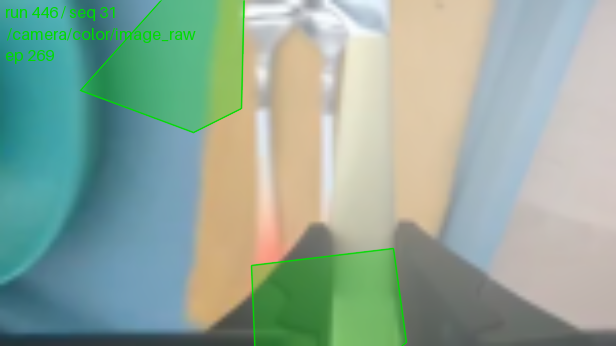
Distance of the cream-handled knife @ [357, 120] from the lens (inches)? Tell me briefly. Roughly 3.8 inches.
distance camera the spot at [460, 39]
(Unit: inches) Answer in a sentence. I'd say 7.1 inches.
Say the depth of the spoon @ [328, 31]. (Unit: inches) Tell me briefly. 7.6 inches from the camera.
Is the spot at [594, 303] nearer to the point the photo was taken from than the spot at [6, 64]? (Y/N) Y
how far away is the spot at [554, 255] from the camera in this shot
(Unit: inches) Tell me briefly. 7.9 inches.
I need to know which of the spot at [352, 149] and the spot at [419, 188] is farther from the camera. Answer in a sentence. That would be the spot at [419, 188].
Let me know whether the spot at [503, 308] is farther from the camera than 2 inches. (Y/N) Y
